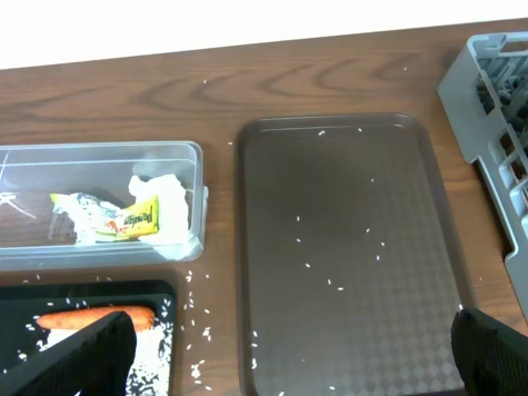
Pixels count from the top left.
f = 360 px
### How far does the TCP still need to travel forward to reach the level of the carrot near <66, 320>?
In the gripper's forward direction, the gap from the tips to the carrot near <66, 320> measures 24.3 cm.

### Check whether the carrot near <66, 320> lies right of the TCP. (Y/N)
N

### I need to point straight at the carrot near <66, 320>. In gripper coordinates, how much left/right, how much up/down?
To center the carrot near <66, 320> on the tool axis, the gripper moves 26.8 cm left and 23.9 cm down.

